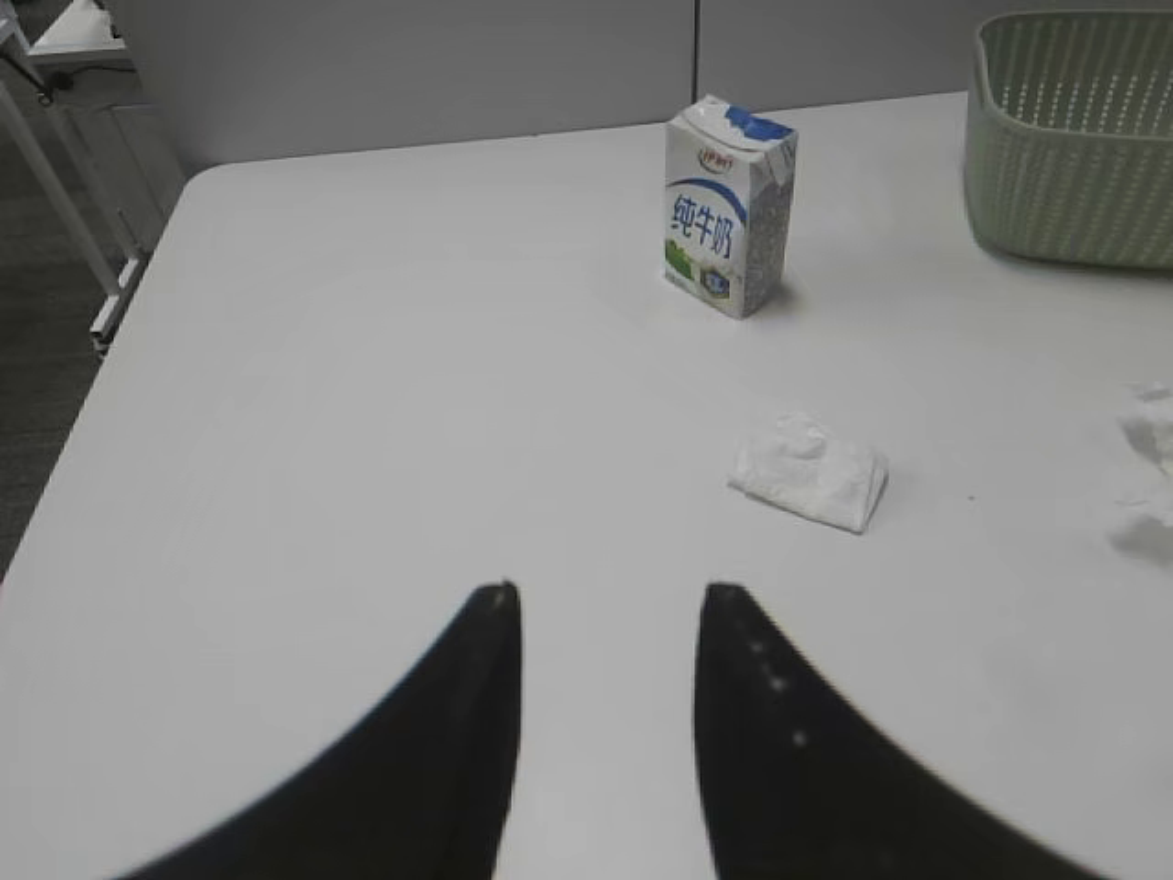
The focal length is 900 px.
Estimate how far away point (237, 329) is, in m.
0.531
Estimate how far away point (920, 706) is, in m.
0.347
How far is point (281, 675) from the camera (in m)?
0.373
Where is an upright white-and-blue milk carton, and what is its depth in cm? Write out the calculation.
Pixel: (728, 206)
Edges: (722, 311), (733, 106)
Apparent span = √((733 − 722)² + (311 − 106)²) = 205 px
Real span ≈ 10.9 cm
Distance from the camera = focal length × real span / apparent span = 900 × 10.9 / 205 = 47.9 cm
